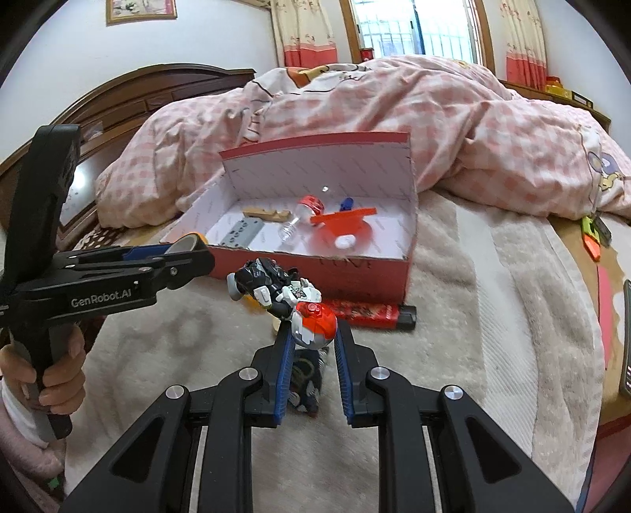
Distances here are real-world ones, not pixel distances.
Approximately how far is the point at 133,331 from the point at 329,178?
0.313 meters

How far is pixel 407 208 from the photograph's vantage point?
0.900ft

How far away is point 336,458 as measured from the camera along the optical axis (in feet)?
0.377

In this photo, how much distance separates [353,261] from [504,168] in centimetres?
23.6

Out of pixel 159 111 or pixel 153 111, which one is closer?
pixel 159 111

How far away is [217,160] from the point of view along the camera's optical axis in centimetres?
37.3

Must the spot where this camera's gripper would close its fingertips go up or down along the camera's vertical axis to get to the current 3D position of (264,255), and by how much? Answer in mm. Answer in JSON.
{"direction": "up", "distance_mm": 44}

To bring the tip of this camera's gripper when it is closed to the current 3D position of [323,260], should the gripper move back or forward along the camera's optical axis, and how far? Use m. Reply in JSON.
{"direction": "forward", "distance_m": 0.046}

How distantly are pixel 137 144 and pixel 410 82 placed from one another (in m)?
0.554

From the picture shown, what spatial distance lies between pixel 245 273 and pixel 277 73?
1.374 feet

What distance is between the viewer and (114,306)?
8.7 cm

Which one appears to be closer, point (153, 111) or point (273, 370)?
point (273, 370)

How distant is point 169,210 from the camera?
0.443 meters

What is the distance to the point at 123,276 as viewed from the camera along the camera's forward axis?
8.8 cm

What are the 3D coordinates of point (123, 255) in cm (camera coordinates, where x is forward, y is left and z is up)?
(15.6, 16.0, 0.8)

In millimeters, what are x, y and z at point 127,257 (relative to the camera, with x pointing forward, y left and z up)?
(157, 157, 7)

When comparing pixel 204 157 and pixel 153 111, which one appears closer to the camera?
pixel 204 157

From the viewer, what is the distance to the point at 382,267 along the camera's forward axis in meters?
0.164

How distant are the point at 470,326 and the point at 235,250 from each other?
8.12 inches

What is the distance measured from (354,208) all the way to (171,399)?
277mm

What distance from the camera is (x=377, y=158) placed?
0.261 meters

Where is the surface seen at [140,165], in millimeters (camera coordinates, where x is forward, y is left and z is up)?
(392, 377, 216)

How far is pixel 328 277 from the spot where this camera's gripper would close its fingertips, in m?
0.065

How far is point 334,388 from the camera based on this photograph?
0.151 meters

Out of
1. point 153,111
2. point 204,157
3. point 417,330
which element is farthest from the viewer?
point 153,111

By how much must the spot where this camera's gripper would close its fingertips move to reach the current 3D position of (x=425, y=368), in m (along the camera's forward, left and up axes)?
(0.017, -0.076, -0.035)

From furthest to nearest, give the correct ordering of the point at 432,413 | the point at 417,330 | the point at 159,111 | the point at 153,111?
the point at 153,111
the point at 159,111
the point at 417,330
the point at 432,413
